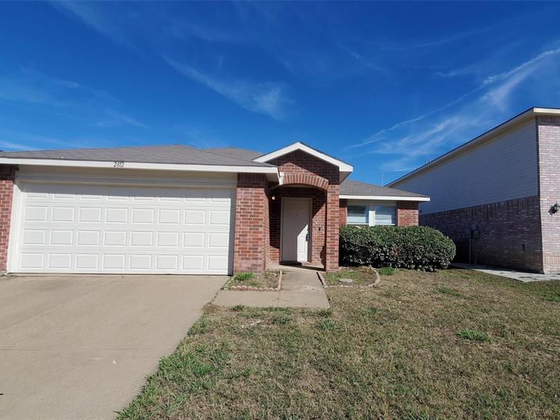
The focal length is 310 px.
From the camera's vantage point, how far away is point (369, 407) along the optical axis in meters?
2.61

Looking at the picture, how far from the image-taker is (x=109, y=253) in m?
7.94

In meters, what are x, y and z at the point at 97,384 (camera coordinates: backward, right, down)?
(-3.11, -1.75, 1.69)

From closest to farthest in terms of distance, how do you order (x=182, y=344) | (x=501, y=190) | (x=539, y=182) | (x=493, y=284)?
(x=182, y=344) → (x=493, y=284) → (x=539, y=182) → (x=501, y=190)

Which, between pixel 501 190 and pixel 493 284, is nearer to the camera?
pixel 493 284

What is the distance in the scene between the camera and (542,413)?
8.16 feet

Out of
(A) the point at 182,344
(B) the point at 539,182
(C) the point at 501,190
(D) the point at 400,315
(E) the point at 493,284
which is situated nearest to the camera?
(A) the point at 182,344

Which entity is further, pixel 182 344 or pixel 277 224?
pixel 277 224

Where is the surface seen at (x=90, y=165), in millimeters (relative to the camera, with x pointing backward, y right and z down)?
(-7711, -4485, -1063)

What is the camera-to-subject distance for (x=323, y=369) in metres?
3.29

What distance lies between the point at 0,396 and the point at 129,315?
219 cm

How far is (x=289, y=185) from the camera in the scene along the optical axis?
9846mm

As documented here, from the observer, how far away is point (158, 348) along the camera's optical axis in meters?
3.88

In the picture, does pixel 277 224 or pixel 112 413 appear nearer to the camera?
pixel 112 413

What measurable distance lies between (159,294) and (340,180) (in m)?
6.43

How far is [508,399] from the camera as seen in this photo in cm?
269

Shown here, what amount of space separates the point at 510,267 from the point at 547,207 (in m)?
2.64

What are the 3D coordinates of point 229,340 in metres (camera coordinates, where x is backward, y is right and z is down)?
(-4.07, -0.64, 1.70)

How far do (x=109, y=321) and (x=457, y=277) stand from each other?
9.29 m

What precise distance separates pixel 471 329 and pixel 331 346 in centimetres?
239

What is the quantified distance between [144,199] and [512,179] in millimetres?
12904

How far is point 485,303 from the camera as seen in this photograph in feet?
20.1

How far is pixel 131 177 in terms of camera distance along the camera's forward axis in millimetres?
8040
